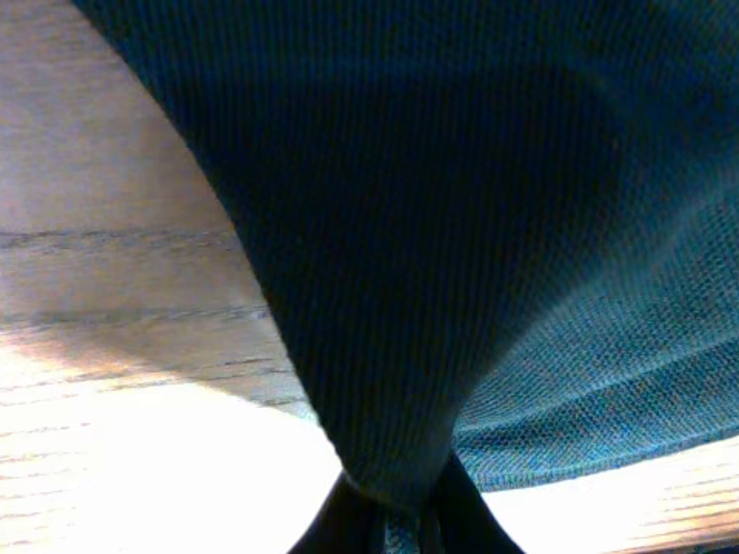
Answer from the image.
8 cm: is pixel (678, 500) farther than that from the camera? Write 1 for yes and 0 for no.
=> 1
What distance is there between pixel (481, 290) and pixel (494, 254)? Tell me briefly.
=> About 0.6 cm apart.
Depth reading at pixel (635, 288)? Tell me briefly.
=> The depth is 7.8 cm.
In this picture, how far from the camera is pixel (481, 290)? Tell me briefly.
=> The depth is 7.0 cm.
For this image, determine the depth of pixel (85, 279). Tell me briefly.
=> It's about 7.0 cm away.
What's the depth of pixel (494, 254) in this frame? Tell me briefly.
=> That's 6.8 cm.
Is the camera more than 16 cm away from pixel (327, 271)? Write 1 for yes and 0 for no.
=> 0
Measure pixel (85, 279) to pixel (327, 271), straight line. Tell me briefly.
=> My estimate is 3.3 cm.
